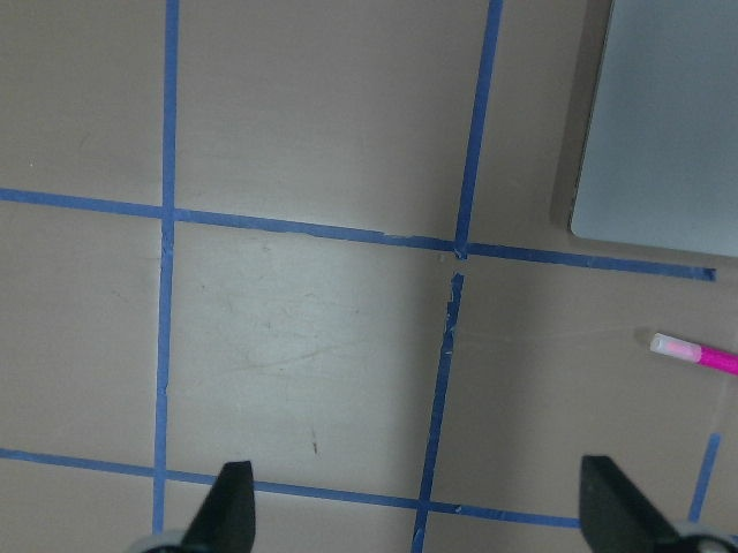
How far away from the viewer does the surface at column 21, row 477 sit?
It's about 49.5 cm away.
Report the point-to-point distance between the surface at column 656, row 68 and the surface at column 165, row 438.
Somewhere around 50.9 cm.
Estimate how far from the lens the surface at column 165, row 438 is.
I'd say 48.2 cm.
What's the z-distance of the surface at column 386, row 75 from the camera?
Around 40.9 cm.
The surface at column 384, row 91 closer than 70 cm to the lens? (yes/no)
yes
